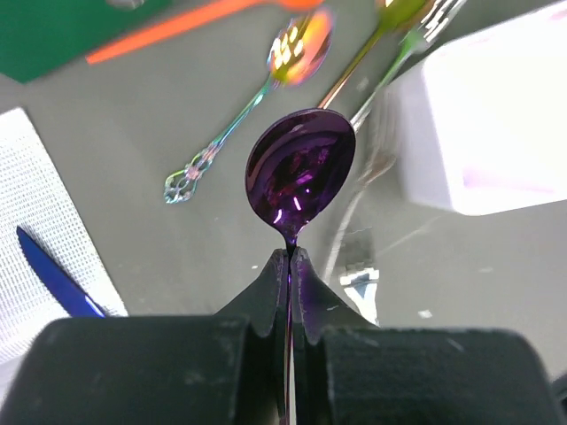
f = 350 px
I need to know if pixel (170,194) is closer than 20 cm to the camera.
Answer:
No.
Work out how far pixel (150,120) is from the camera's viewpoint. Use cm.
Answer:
23.7 cm.
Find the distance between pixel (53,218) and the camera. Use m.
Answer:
0.236 m.
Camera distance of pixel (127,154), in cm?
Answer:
23.7 cm.
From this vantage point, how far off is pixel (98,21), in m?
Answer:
0.185 m.
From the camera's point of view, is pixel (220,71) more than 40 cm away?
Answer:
No.
